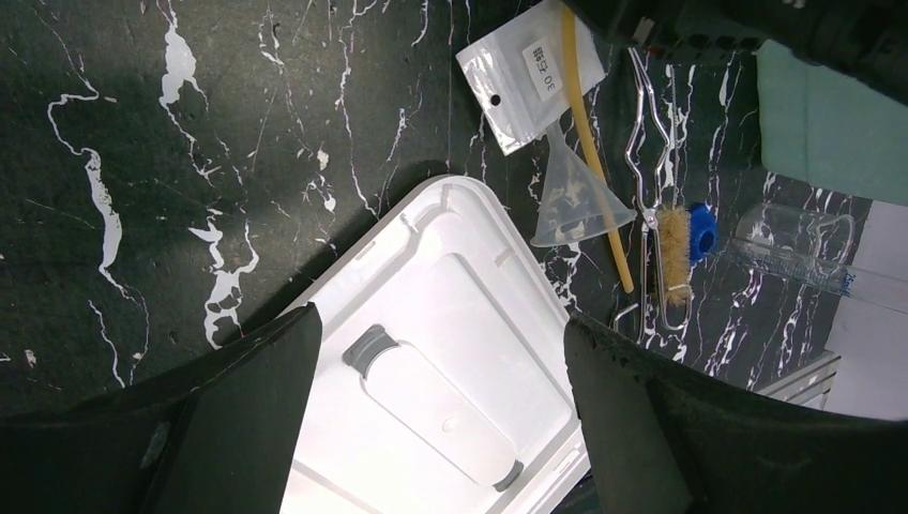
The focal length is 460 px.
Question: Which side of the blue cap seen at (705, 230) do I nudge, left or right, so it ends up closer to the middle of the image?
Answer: right

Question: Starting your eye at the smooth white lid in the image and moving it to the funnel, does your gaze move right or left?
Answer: right

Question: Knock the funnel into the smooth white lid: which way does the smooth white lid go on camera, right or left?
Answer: left

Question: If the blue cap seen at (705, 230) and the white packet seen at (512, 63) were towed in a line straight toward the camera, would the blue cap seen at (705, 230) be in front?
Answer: no

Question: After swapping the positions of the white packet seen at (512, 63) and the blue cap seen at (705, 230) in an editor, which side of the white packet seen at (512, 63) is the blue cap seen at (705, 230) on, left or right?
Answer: left

